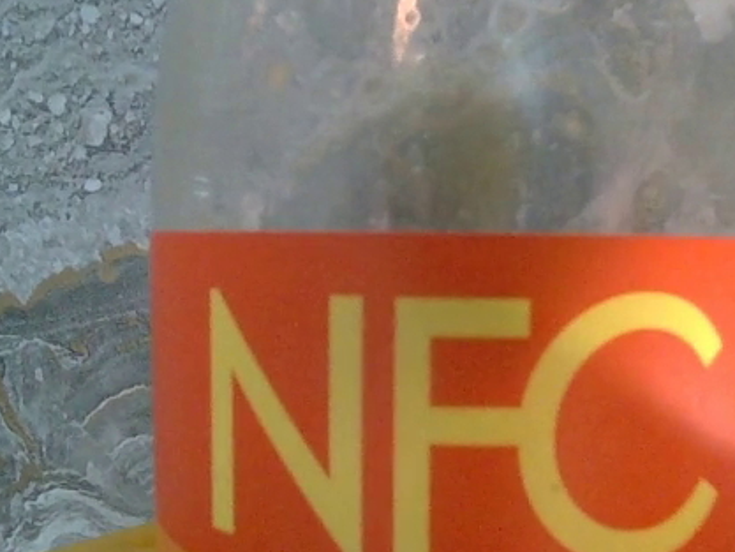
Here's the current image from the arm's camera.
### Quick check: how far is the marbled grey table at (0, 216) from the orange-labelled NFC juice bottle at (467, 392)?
98mm

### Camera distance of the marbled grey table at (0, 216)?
119mm

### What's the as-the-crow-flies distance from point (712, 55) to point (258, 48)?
63mm

